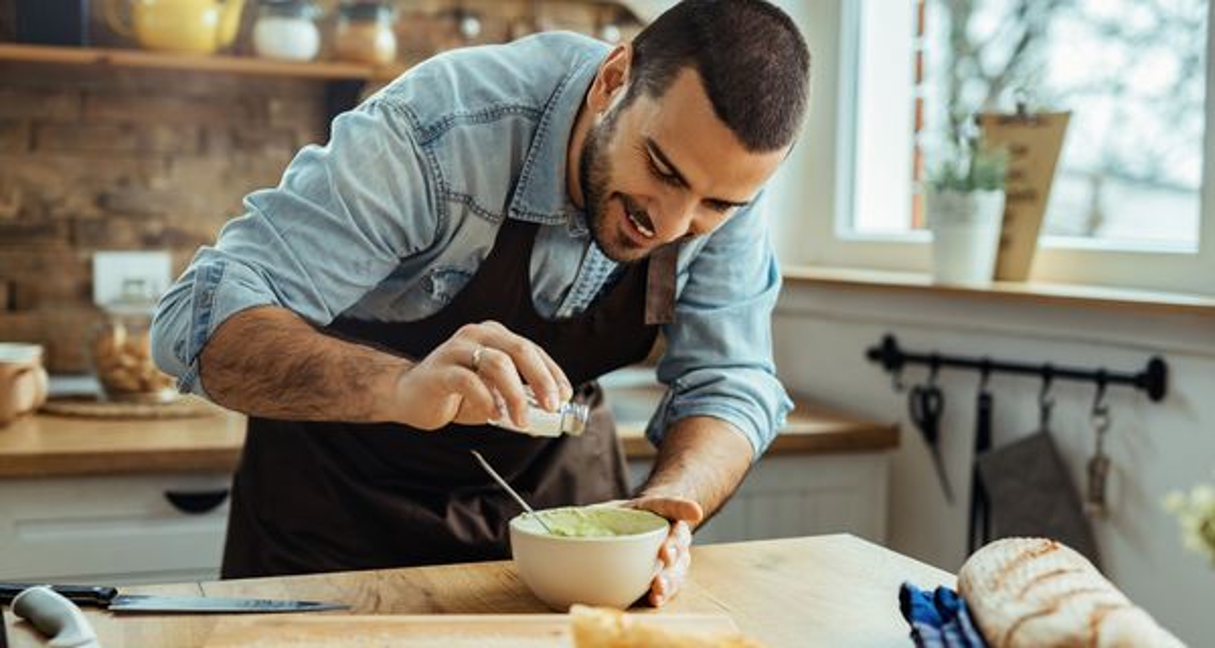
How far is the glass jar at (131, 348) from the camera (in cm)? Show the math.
Edge pixels: (123, 279), (146, 402)
True size ~ 21.0 cm
Size in the image = sqrt((146 - 123)**2 + (402 - 279)**2) = 125 px
Focal length ~ 1470 px
Depth = focal length * true size / size in the image = 1470 * 21.0 / 125 = 247.0 cm
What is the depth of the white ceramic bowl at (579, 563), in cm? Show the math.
Edge pixels: (509, 536), (670, 531)
True size ~ 13.2 cm
Size in the image = sqrt((670 - 509)**2 + (536 - 531)**2) = 161 px
Depth = focal length * true size / size in the image = 1470 * 13.2 / 161 = 120.5 cm
